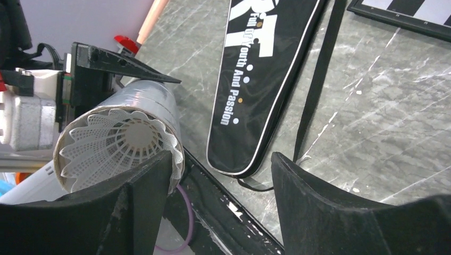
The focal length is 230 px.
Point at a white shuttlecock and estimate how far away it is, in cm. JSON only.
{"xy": [123, 137], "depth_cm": 17.0}
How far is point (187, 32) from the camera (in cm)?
53.8
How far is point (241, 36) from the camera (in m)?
0.44
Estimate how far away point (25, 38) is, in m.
0.24
